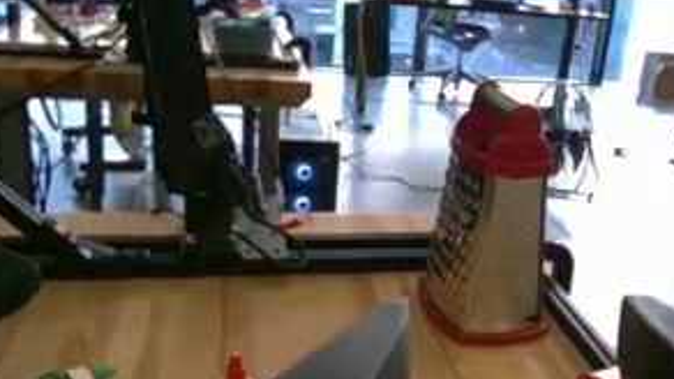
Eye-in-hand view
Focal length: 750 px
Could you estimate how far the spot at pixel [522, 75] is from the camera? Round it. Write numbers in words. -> Four hundred fifty-nine centimetres
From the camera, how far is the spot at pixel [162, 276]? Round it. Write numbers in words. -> Eighty-seven centimetres
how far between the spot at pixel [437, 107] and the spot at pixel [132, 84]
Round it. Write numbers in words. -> Three hundred seventeen centimetres
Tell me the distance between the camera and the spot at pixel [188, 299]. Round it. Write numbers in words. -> Eighty-two centimetres
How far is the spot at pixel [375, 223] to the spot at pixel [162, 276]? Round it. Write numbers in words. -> Twenty-nine centimetres
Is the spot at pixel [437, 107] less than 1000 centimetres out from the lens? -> Yes
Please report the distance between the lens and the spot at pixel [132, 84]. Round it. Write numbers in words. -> One hundred eighty centimetres
